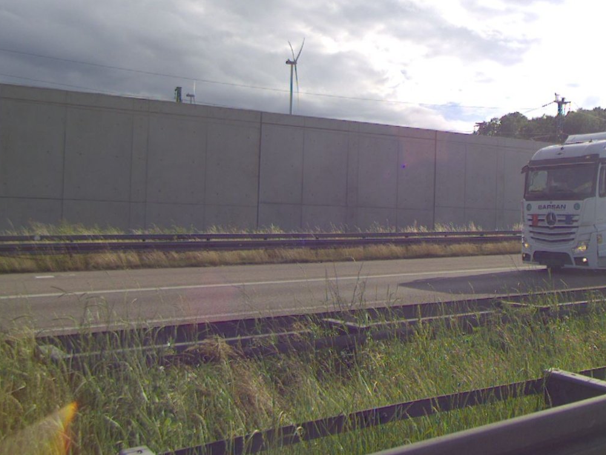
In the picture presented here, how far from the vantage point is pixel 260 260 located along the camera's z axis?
1889cm

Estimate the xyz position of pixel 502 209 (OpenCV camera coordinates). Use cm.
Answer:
(1146, -97, 3355)

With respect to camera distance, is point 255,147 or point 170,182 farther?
point 255,147

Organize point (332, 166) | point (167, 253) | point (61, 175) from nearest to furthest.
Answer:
1. point (167, 253)
2. point (61, 175)
3. point (332, 166)

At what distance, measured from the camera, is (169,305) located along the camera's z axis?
967 cm

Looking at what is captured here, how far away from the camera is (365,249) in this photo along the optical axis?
70.5ft

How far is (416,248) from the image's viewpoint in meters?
22.7

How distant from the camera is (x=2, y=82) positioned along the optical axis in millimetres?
21621

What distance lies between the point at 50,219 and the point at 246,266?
9882 millimetres

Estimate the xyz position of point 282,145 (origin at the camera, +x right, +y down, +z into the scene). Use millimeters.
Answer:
(-886, -3554, 26795)

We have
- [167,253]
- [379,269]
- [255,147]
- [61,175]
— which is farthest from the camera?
[255,147]

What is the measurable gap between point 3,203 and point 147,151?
533cm

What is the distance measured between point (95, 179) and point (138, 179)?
158 cm

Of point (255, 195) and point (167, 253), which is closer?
point (167, 253)

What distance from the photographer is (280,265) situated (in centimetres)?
1698

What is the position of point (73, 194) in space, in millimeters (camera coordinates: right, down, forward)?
(-8522, -1189, 22910)

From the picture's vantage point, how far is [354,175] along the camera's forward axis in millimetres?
28699

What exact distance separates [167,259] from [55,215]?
697cm

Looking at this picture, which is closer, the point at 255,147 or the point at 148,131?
the point at 148,131

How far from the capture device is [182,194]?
2476cm

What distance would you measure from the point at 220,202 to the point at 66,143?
633cm

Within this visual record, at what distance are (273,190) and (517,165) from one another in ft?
51.8

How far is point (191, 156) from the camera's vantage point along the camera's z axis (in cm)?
2491
